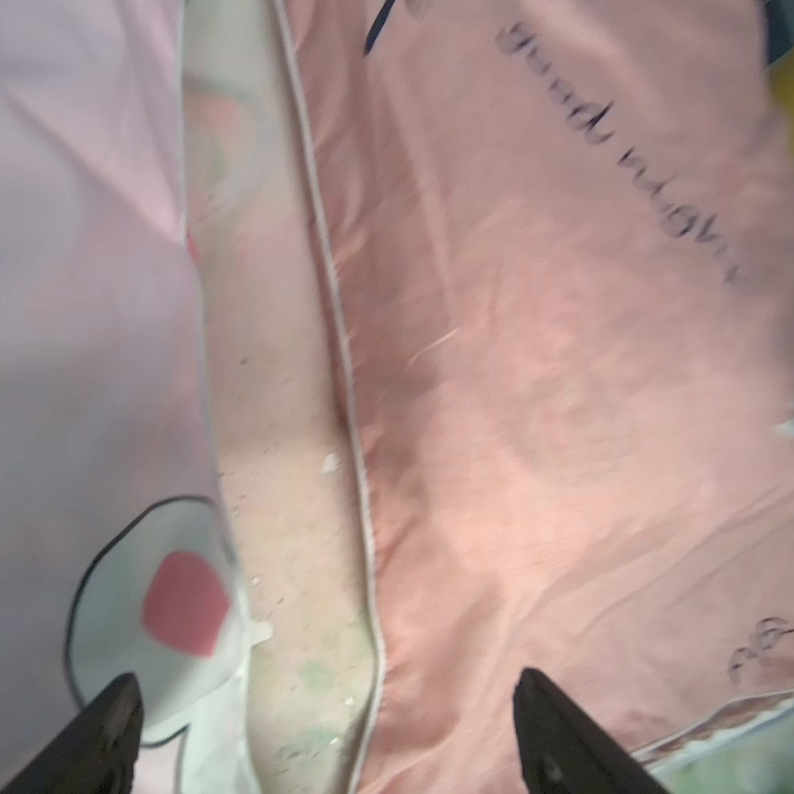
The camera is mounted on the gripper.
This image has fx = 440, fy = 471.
### What planar nudge makes the fingers point straight at the salmon fabric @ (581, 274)?
a) left: 5 inches, up: 2 inches b) right: 5 inches, down: 2 inches c) right: 5 inches, up: 2 inches d) left: 5 inches, down: 2 inches
c

### How deep is the salmon fabric relative to the fingertips, in the gripper's pointing direction?
a) 3 inches b) 6 inches c) 10 inches
b

